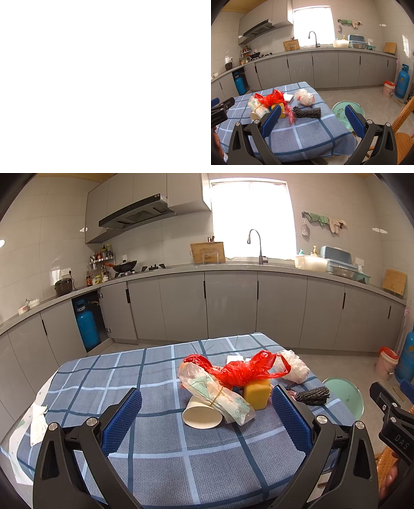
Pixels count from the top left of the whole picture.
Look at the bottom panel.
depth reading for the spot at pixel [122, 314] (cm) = 159.1
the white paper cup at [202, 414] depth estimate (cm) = 27.2
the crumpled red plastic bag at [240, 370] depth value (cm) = 29.5
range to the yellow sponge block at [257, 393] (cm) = 29.2
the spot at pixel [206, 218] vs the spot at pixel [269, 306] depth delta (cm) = 22.0
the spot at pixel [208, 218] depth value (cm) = 143.0
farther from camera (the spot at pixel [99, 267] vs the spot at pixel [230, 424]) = spot at pixel [99, 267]
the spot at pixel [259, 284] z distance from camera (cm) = 115.5
